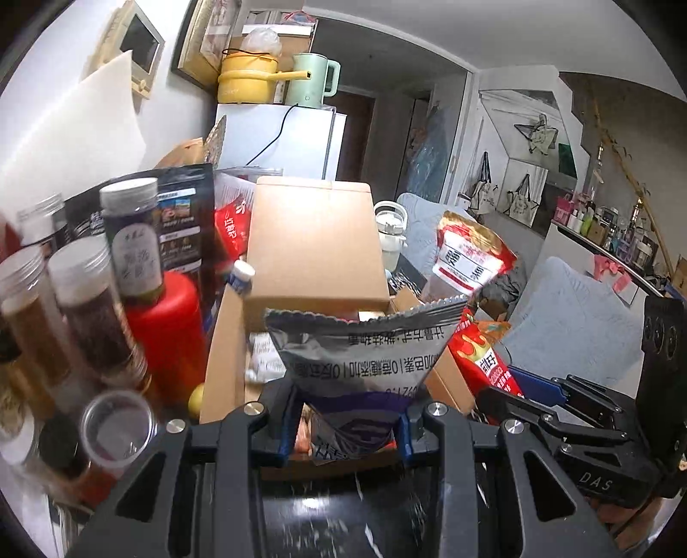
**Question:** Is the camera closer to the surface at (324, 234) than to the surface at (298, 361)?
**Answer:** no

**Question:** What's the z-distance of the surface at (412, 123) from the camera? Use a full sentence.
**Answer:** Seen from the camera, the surface at (412, 123) lies at a depth of 260.3 centimeters.

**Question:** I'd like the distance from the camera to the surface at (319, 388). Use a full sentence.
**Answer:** The estimated depth of the surface at (319, 388) from the camera is 7.6 centimeters.

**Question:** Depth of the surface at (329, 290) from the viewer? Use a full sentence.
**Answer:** The z-distance from the camera to the surface at (329, 290) is 40.4 centimeters.

